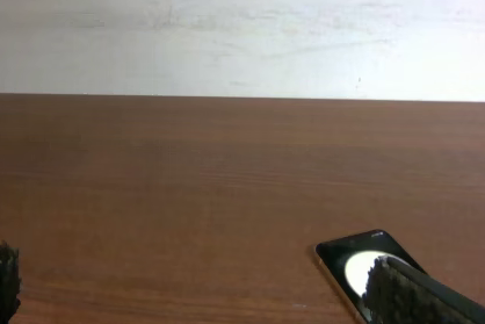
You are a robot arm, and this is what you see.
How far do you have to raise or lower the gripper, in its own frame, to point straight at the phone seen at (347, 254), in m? 0.156 m down
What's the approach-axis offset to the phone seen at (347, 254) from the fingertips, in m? 0.175 m
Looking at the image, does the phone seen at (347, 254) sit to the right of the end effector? yes
